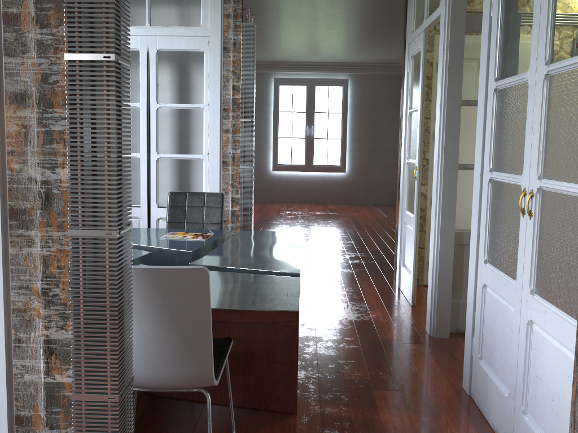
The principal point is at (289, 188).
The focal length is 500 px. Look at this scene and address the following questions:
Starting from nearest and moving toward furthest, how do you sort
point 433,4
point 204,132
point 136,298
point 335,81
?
point 136,298 < point 433,4 < point 204,132 < point 335,81

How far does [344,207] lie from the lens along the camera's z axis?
10.3 m

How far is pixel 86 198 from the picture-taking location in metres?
1.15

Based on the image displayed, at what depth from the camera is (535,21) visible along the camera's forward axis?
6.47 ft

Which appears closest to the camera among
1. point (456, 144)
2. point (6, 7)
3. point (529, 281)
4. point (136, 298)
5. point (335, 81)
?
point (6, 7)

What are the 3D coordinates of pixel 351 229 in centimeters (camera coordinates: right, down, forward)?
(96, 63, 762)

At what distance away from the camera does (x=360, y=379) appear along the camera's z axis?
2.78m

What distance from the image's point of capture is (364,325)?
11.9 feet

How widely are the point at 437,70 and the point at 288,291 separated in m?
3.05

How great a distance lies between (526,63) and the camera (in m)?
2.07

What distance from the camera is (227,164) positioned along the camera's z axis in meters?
4.29

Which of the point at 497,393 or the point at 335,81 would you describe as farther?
the point at 335,81

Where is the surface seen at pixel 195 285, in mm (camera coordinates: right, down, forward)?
(-291, 299, 1549)

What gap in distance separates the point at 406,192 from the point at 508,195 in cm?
217

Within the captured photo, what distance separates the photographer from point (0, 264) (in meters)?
1.20

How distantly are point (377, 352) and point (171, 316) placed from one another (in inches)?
75.6

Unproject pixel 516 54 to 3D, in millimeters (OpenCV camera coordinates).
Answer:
(992, -583, 2178)

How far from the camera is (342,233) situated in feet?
23.8

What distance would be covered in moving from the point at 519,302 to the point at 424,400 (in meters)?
0.84

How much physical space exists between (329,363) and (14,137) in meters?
2.33

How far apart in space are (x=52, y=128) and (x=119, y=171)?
183 millimetres

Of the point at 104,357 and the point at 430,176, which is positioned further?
the point at 430,176

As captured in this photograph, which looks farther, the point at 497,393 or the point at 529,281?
the point at 497,393
